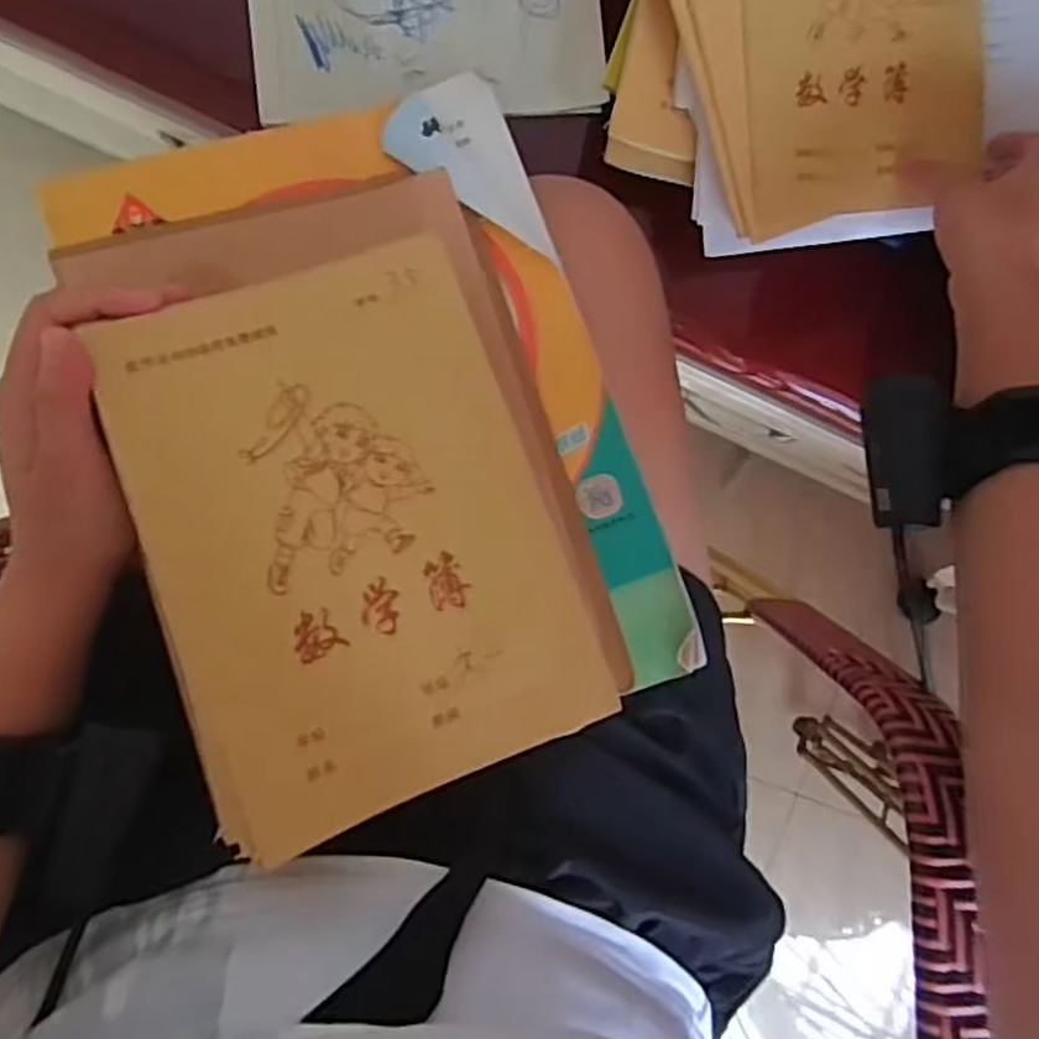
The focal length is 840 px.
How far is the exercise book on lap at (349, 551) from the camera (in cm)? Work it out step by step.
Endpoints: (264, 280), (415, 799)
True span ≈ 21.2 cm
Span in the image = √((415 − 264)² + (799 − 280)²) = 541 px
Depth = focal length × true span ÷ span in the image = 840 × 21.2 ÷ 541 = 32.9 cm
